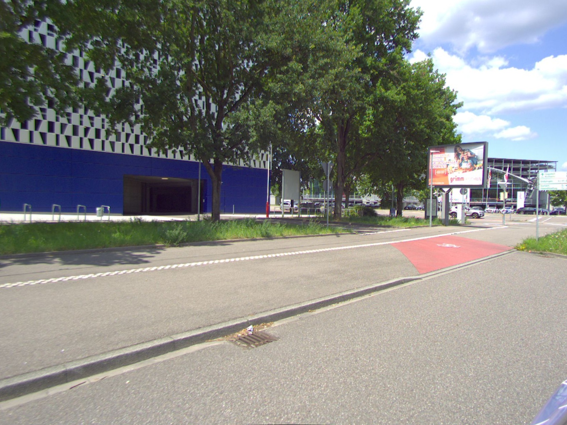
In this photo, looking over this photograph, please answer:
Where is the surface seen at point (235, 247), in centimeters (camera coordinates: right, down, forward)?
(-140, 99, 1033)

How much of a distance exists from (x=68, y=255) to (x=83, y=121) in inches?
795

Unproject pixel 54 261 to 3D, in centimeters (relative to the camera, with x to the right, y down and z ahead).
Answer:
(-489, 100, 762)

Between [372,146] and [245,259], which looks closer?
[245,259]

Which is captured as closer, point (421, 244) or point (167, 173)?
point (421, 244)

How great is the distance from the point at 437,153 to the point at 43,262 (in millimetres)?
23223

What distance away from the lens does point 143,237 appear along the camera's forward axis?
10.2 meters

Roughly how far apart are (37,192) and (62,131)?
4293 millimetres

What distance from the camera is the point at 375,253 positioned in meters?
10.5

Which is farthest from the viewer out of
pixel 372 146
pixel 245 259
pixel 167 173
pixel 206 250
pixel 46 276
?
pixel 167 173

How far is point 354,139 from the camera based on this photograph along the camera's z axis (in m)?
28.8

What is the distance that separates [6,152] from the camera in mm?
21888

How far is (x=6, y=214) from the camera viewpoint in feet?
70.5

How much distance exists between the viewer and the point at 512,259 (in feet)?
34.9

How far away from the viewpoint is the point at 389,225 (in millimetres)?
20681

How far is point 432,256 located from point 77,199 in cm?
2379

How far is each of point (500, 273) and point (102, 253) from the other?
31.3 feet

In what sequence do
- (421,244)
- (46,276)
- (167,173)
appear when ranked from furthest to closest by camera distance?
(167,173)
(421,244)
(46,276)

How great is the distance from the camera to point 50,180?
23590 mm

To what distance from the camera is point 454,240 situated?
48.8 ft

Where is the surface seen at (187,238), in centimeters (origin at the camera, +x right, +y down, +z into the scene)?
(-287, 75, 1065)

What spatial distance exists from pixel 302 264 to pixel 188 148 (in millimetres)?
10459
